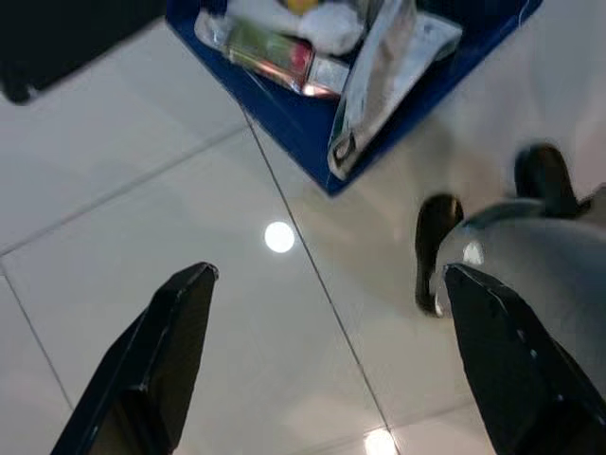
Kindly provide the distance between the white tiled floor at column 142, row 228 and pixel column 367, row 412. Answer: 51.5 cm.
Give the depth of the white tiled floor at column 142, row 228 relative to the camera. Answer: 69.7 cm.
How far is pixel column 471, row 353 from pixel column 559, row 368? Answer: 2.9 cm.
